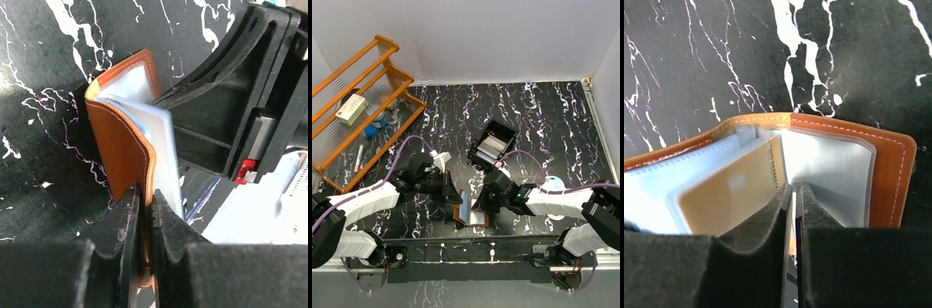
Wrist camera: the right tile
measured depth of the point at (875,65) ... 100 millimeters
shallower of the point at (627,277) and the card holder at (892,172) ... The point at (627,277)
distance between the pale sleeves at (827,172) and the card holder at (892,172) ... 30 millimeters
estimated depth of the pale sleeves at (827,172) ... 128 millimeters
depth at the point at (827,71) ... 115 millimeters
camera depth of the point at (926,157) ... 102 millimeters
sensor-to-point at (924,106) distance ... 94 millimeters
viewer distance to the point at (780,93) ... 138 millimeters
